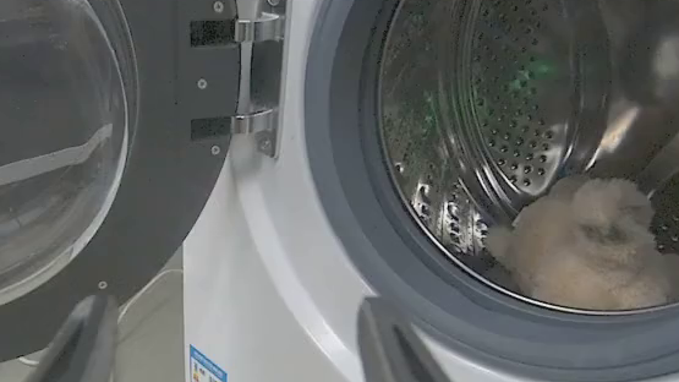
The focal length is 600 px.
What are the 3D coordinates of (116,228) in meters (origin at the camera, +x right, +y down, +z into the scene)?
(-0.183, 0.029, 0.472)

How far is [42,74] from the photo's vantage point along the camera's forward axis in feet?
1.18

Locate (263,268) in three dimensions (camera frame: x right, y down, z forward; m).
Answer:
(-0.072, 0.073, 0.562)

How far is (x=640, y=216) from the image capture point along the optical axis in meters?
0.54

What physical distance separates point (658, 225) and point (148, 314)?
28.69 inches

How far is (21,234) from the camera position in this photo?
1.231ft

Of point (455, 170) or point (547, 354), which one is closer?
point (547, 354)

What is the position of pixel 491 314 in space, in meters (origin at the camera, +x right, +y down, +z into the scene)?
(0.115, 0.096, 0.482)

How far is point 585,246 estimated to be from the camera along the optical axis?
543 mm

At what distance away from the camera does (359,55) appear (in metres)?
0.50

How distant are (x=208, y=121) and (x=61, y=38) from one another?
0.15m

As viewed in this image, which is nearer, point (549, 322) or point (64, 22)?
point (64, 22)

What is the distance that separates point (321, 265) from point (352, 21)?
20.3cm

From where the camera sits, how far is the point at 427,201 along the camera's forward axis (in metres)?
0.71

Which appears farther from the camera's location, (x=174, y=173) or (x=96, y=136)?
(x=174, y=173)

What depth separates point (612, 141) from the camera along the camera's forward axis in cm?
75.0

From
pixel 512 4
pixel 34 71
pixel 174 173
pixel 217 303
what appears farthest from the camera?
pixel 512 4

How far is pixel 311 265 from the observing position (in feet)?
1.80

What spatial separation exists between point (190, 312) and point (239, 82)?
0.975 ft

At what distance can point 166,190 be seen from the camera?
48.6 cm

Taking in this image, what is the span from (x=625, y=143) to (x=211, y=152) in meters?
0.48

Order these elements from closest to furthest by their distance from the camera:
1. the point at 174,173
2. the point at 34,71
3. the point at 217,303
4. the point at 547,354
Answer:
the point at 34,71, the point at 547,354, the point at 174,173, the point at 217,303

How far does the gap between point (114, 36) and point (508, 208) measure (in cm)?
53.2
